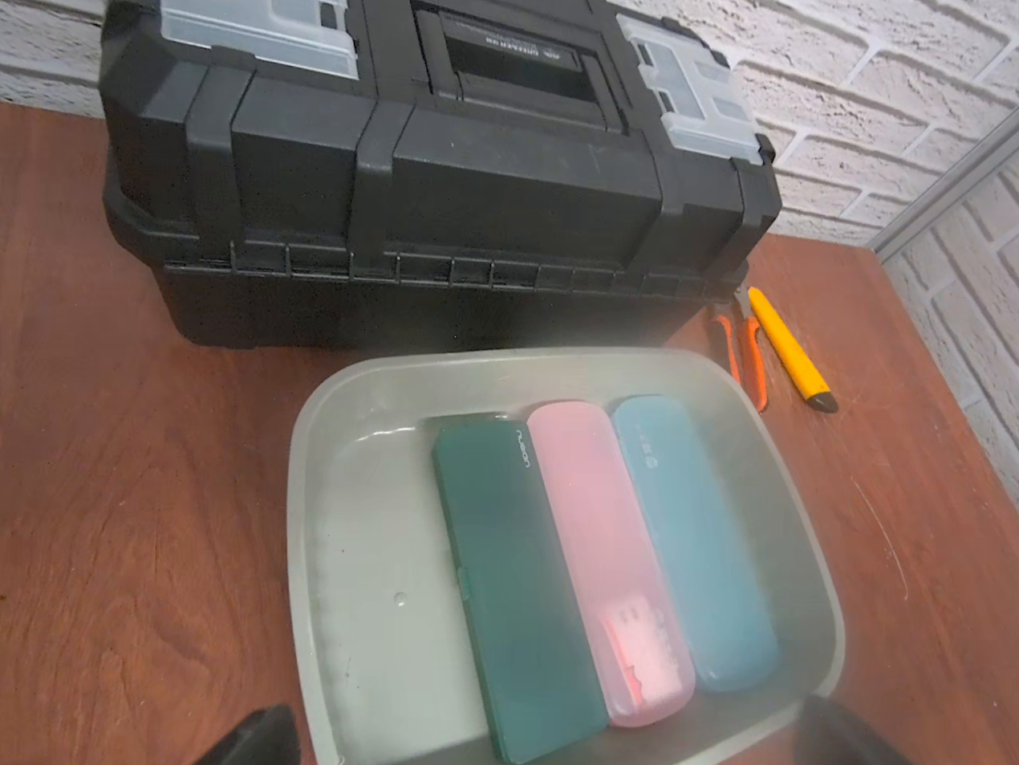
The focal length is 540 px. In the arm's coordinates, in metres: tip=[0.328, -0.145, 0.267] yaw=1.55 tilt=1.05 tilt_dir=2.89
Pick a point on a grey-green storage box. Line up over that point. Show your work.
Grey-green storage box: at (325, 588)
Where the gripper would land: (383, 751)
Gap right in the picture ≈ -0.046 m
Gap up in the picture ≈ 0.077 m
Picture right, in the arm's axes = (cos(yaw), sin(yaw)) = (cos(1.55), sin(1.55)) = (0.021, 1.000)
Picture up, in the arm's axes = (-sin(yaw), cos(yaw)) = (-1.000, 0.021)
Move = gap right * picture right + gap up * picture up = -0.046 * (0.021, 1.000) + 0.077 * (-1.000, 0.021) = (-0.078, -0.044) m
Goal = tip + move = (0.328, -0.145) + (-0.078, -0.044) = (0.250, -0.189) m
Distance to move = sqrt((-0.078)^2 + (-0.044)^2) = 0.090 m
Already lined up (within 0.02 m)? 0.090 >= 0.02, so no
